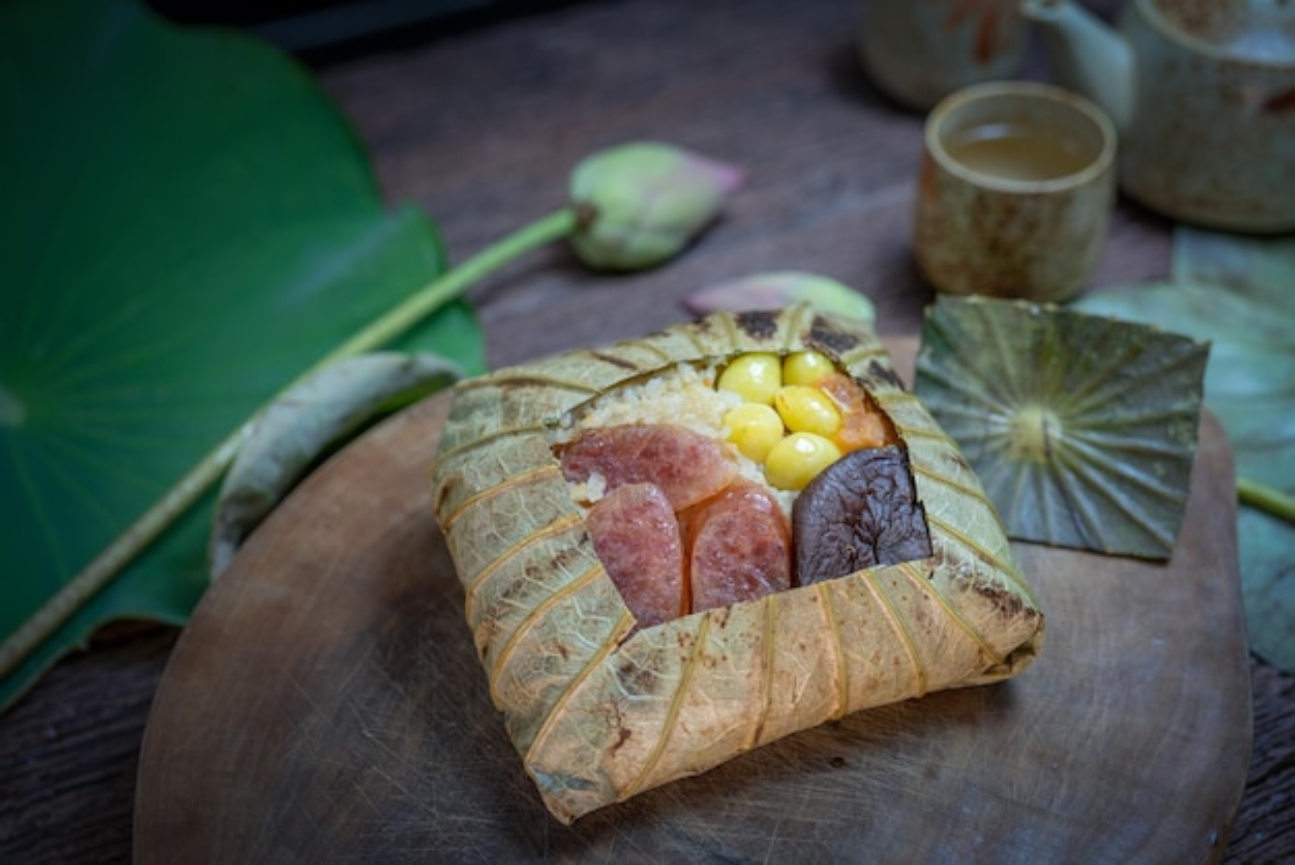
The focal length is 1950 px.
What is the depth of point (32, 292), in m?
0.647
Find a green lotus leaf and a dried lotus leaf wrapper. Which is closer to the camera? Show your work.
Green lotus leaf: pixel (1068, 419), depth ≈ 55.2 cm
Dried lotus leaf wrapper: pixel (723, 654), depth ≈ 46.8 cm
Depths: 46.8 < 55.2
Answer: dried lotus leaf wrapper
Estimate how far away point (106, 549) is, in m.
0.577
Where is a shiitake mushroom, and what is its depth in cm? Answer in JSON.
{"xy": [859, 516], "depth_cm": 48.7}
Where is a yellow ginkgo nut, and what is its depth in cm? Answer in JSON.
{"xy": [799, 460], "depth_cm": 50.1}
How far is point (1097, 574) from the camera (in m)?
0.528
